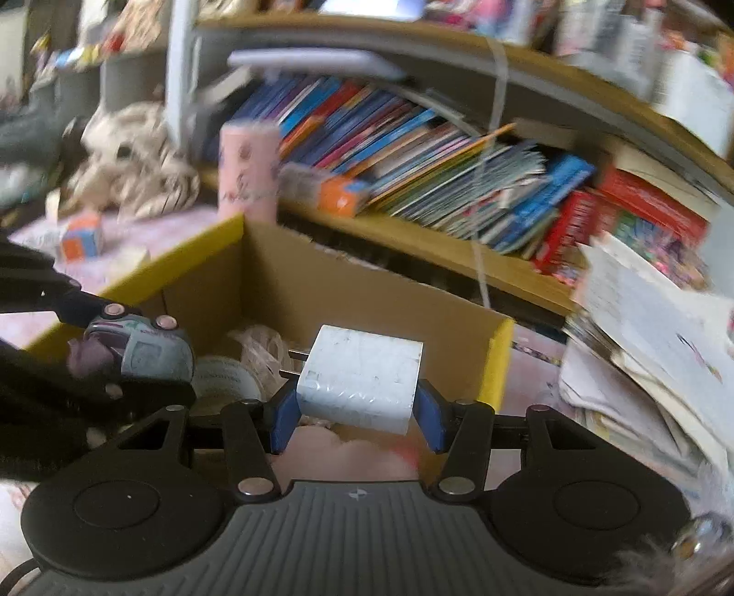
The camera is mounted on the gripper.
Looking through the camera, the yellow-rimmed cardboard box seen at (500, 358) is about 194 mm away.
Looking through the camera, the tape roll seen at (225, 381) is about 247 mm away.
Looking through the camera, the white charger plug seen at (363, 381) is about 132 mm away.
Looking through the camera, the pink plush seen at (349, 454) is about 183 mm away.
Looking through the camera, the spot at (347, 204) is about 478 mm away.
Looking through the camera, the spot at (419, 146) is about 445 mm away.
